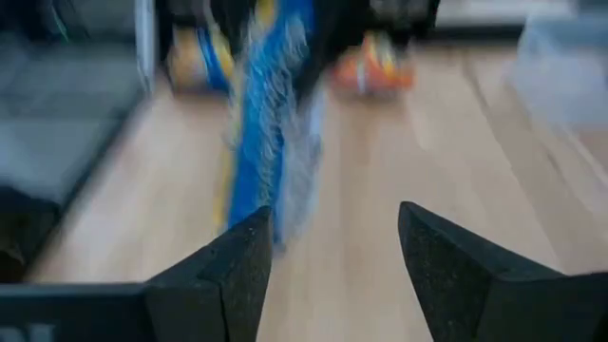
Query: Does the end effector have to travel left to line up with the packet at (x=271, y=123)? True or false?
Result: true
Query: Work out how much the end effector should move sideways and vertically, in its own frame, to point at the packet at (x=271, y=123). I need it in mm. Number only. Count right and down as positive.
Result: (-26, -25)
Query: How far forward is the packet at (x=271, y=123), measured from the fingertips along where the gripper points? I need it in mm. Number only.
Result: 48
